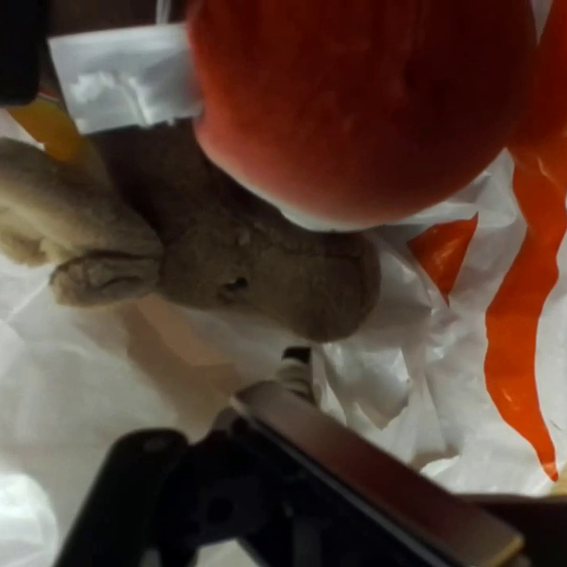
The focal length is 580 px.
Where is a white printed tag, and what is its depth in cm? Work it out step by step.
Pixel: (124, 68)
Opposite edges: (61, 87), (192, 69)
Size in pixels = sqrt((192 - 61)^2 + (87 - 69)^2) = 132 px
Actual size ≈ 2.4 cm
Distance = focal length * actual size / size in pixels = 580 * 2.4 / 132 = 10.5 cm
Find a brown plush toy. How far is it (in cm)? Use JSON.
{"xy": [145, 225], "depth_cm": 14.7}
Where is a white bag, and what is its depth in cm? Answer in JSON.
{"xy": [46, 375], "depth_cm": 15.3}
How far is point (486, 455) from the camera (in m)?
0.216
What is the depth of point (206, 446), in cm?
11.1
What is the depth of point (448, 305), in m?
0.210
